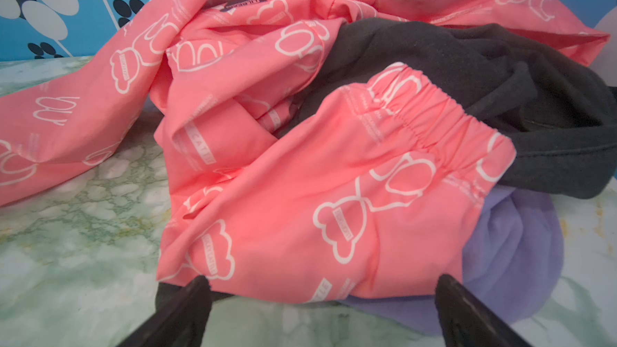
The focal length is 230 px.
[INFO] lateral correction for the purple cloth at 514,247: right: 11.4 cm
[INFO] jaw tips to the purple cloth forward along the tool axis: 3.4 cm
[INFO] three-part gripper move to the black garment at 514,83: right: 11.7 cm, up: 6.1 cm and forward: 7.9 cm
